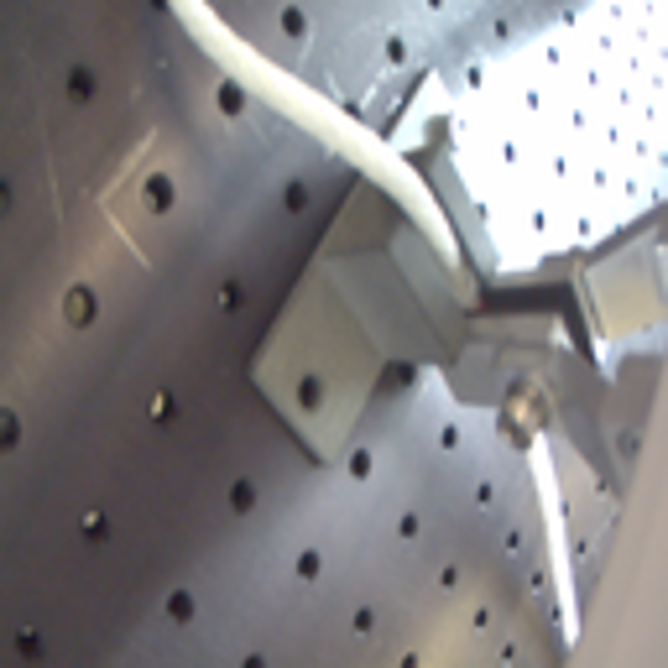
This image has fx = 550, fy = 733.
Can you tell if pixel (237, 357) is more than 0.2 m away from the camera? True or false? false
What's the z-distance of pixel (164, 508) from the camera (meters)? 0.115
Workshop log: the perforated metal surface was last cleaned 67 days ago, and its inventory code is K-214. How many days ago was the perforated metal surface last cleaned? It was last cleaned 67 days ago.
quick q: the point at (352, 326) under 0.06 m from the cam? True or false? false
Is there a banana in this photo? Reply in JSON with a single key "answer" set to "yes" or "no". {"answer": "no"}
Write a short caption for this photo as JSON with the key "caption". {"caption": "A grey metal bracket and a pale cable on a metal surface dotted with holes"}
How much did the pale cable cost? The photo can't show what the cable cost, so I can't tell.
